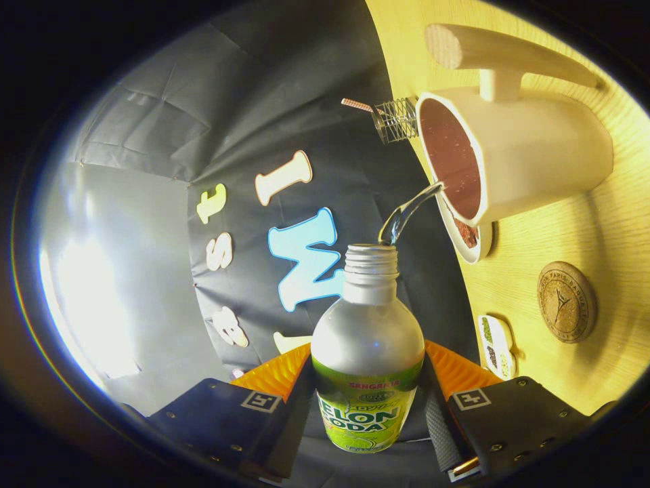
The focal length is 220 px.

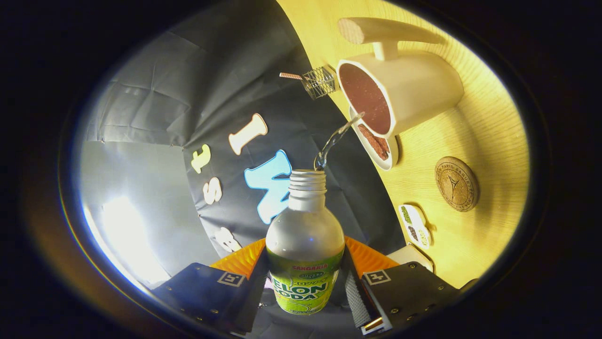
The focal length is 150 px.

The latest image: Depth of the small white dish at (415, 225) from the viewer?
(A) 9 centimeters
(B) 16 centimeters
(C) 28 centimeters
C
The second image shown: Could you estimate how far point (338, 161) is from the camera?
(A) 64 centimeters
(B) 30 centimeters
A
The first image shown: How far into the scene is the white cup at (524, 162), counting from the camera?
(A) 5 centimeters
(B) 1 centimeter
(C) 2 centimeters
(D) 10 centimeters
A
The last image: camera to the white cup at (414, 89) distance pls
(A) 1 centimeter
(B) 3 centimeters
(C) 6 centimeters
C
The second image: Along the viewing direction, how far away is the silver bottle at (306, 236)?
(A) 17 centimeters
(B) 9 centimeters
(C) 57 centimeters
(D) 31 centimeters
B
